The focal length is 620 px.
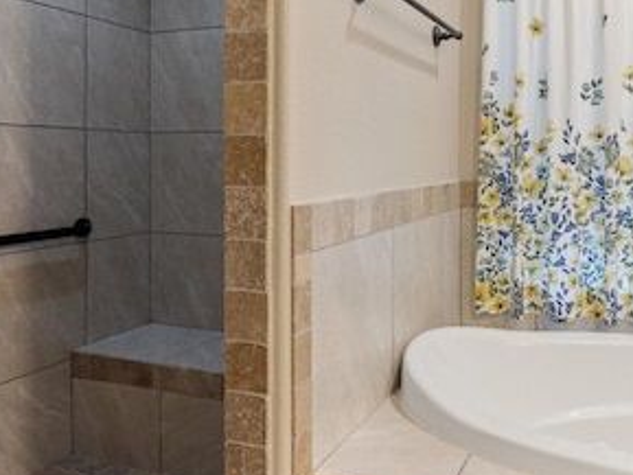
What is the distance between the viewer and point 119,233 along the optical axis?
282 cm

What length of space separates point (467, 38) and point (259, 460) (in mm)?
1577

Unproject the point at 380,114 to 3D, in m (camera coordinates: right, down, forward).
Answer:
(0.17, -0.32, 1.57)

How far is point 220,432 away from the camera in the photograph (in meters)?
2.38

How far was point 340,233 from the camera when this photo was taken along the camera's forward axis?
1386mm

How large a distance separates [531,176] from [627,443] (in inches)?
34.3

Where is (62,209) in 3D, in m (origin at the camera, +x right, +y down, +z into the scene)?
(-0.94, -0.13, 2.57)

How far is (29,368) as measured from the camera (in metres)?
2.49

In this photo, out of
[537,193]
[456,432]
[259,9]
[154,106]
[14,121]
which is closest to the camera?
[259,9]

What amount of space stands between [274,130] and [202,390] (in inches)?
56.3

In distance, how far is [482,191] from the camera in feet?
6.81

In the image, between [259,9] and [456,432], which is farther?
[456,432]

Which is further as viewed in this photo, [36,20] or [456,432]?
[36,20]

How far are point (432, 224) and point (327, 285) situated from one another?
70cm

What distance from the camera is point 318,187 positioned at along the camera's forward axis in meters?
1.30

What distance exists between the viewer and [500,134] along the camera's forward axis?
202 cm

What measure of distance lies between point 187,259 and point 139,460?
0.81 m

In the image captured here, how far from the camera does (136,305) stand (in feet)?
9.61

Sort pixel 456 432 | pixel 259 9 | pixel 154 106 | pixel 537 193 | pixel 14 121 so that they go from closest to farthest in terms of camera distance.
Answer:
pixel 259 9
pixel 456 432
pixel 537 193
pixel 14 121
pixel 154 106

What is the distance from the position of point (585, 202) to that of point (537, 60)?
1.67 ft

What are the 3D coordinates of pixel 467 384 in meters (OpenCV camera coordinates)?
(0.45, 0.42, 1.81)

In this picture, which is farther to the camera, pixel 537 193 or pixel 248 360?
pixel 537 193

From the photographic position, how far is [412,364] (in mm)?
1646
